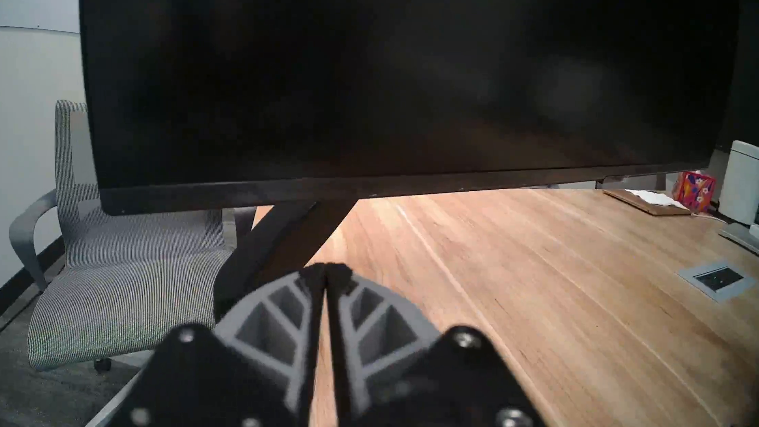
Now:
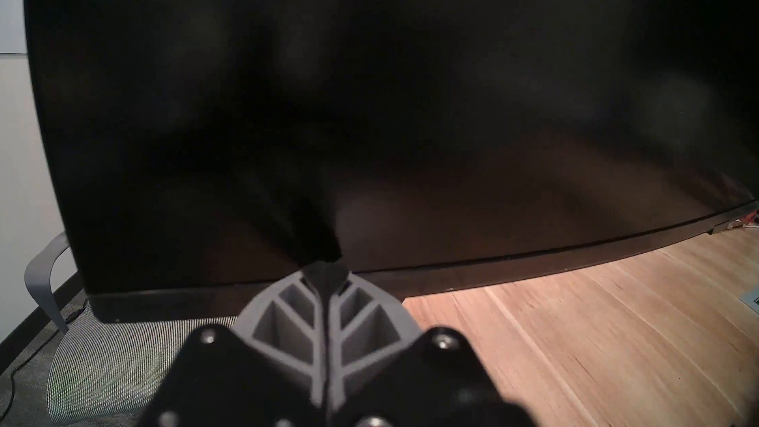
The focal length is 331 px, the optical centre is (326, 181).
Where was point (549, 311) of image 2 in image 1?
[478, 264]
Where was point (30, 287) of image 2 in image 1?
[15, 243]
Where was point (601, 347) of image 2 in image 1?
[521, 294]
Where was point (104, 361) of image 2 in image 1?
[83, 312]
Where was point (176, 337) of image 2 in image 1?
[151, 293]
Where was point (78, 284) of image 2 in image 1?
[52, 256]
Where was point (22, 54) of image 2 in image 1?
[4, 26]
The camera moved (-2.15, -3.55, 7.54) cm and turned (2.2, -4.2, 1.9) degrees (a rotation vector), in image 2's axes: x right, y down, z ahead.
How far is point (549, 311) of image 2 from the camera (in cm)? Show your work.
In image 1: (478, 264)
Lens distortion: too large to triangulate
Depth ≈ 42.7 cm
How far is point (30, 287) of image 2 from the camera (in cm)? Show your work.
In image 1: (15, 243)
Lens distortion: too large to triangulate
Depth ≈ 57.8 cm
